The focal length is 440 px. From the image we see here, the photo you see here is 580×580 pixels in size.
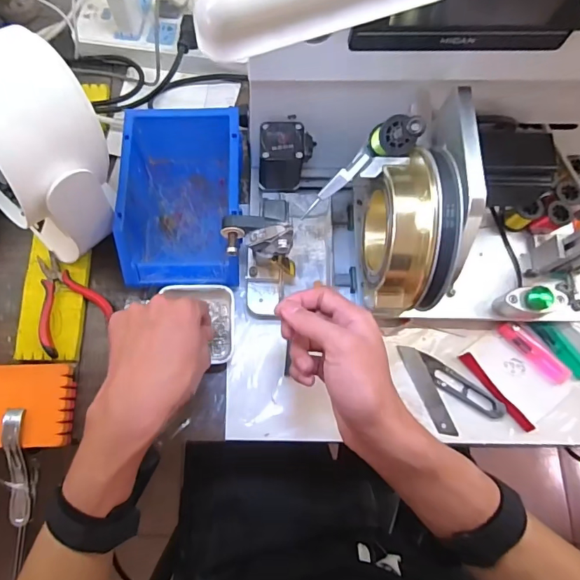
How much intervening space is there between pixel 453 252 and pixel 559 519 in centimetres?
104.8

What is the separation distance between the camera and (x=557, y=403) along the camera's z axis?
46.9cm

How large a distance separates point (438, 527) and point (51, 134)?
41.3 centimetres

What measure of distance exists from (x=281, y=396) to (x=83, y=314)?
0.238 meters

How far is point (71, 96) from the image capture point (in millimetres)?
339

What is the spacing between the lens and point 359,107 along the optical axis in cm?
43.2

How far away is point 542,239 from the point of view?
1.602 feet

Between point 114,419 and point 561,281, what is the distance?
1.493ft

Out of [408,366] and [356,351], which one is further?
[408,366]

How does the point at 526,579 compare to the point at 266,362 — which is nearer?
the point at 526,579

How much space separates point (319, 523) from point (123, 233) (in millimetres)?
382

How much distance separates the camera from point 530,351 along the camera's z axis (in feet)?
1.566

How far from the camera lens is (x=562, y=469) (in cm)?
107.4

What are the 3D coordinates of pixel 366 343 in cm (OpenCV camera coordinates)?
(5.1, 3.8, 31.1)

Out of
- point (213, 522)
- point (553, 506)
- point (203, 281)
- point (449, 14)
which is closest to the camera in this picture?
point (449, 14)

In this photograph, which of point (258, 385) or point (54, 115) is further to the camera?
point (258, 385)

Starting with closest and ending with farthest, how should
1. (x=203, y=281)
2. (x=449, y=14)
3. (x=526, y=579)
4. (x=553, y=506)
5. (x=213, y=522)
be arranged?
1. (x=526, y=579)
2. (x=449, y=14)
3. (x=203, y=281)
4. (x=213, y=522)
5. (x=553, y=506)

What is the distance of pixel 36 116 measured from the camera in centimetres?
32.2

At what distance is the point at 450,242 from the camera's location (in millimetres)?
302

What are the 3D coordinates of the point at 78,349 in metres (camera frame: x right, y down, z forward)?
(-0.233, 0.066, 0.452)

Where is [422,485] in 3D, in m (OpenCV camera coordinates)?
(0.087, 0.132, 0.302)

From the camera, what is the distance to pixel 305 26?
134 millimetres

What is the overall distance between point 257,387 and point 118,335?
173 mm
